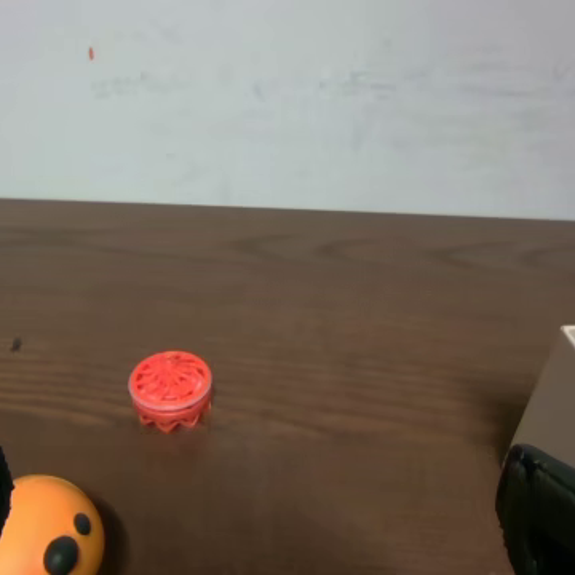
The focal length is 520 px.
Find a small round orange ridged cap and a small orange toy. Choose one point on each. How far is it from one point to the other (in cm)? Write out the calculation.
Small round orange ridged cap: at (170, 377), depth ≈ 32.6 cm
Small orange toy: at (53, 534), depth ≈ 19.6 cm
Difference in the image plane ≈ 4.5 cm
Depth difference = 32.6 - 19.6 = 13.0 cm
Straight-line distance = √(difference in the image plane² + depth difference²) = √(4.5² + 13.0²) = 13.8 cm
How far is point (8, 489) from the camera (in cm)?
10.0
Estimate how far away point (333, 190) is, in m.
0.60
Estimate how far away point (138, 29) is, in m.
0.52
